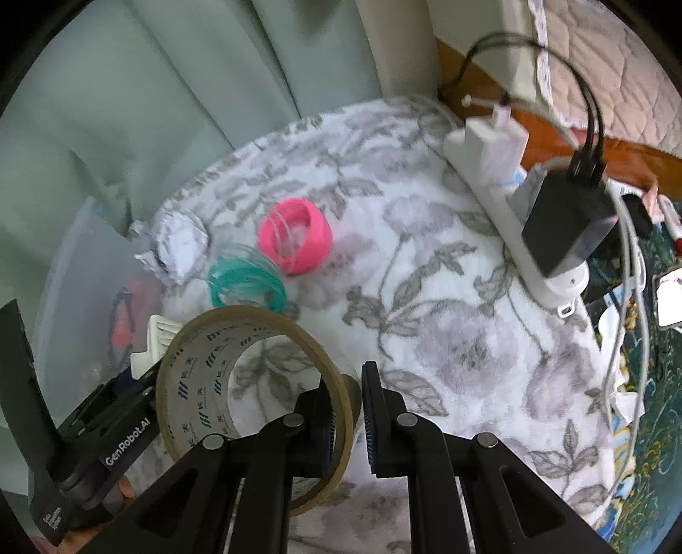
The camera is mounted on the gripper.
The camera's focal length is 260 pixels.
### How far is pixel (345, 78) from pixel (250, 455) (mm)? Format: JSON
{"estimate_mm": 399}

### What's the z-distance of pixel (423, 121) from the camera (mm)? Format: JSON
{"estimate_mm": 256}

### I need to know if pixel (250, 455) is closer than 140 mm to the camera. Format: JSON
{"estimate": true}

